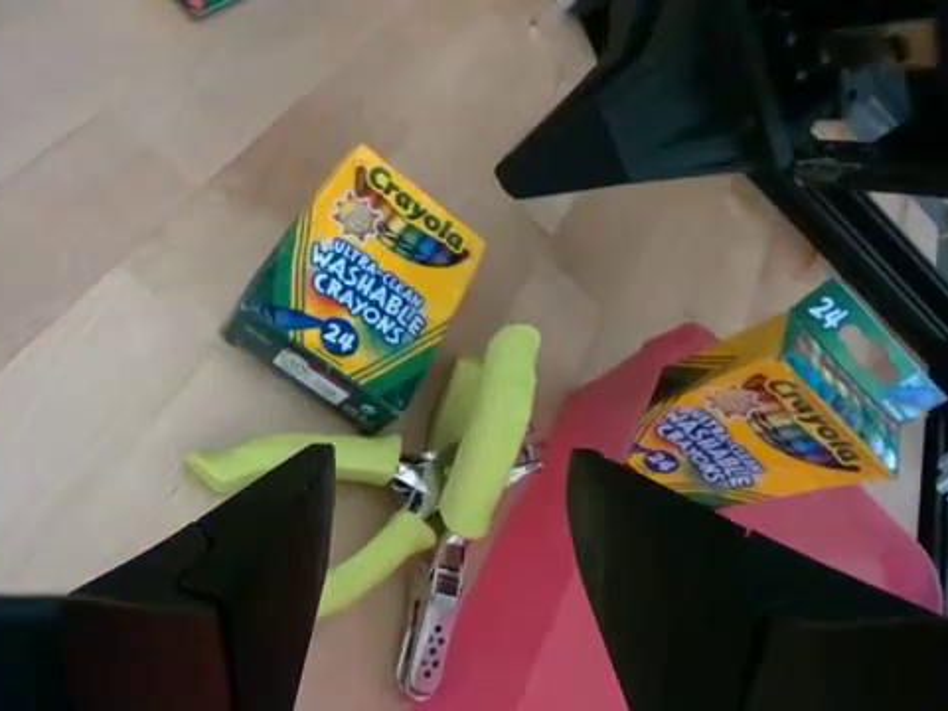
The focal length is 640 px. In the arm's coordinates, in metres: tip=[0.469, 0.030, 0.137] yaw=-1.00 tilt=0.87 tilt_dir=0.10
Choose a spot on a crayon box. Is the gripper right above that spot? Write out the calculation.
Crayon box: at (352, 287)
Going straight down, the gripper lands at: (230, 555)
Gap right in the picture ≈ 0.030 m
Gap up in the picture ≈ 0.099 m
Picture right, in the arm's axes = (cos(yaw), sin(yaw)) = (cos(-1.00), sin(-1.00)) = (0.540, -0.841)
Picture up, in the arm's axes = (-sin(yaw), cos(yaw)) = (0.841, 0.540)
Move = gap right × picture right + gap up × picture up = 0.030 × (0.540, -0.841) + 0.099 × (0.841, 0.540) = (0.099, 0.028) m
Goal = tip + move = (0.469, 0.030) + (0.099, 0.028) = (0.568, 0.058) m
Length of the move = √(0.099² + 0.028²) = 0.103 m
Lined up (within 0.02 m)? 0.103 ≥ 0.02, so no
